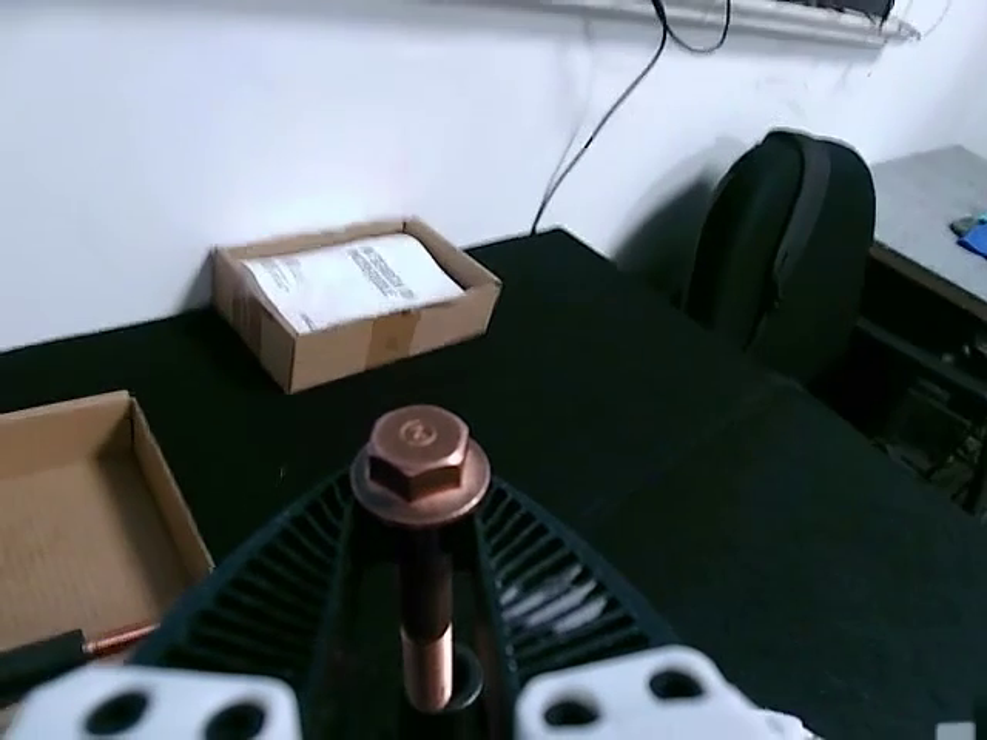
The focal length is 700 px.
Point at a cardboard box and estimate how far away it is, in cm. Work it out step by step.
Position in the image: (85, 534)
Edges: (94, 396), (108, 638)
Apparent size = √((108 - 94)² + (638 - 396)²) = 242 px
True size ≈ 11.9 cm
Distance from the camera = focal length · true size / apparent size = 700 · 11.9 / 242 = 34.4 cm
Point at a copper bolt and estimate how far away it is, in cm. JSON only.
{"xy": [420, 463], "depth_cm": 10.8}
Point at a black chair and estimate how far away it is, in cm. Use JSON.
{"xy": [781, 248], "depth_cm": 95.9}
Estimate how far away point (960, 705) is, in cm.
41.6
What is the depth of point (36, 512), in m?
0.343
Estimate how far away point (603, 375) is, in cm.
58.7
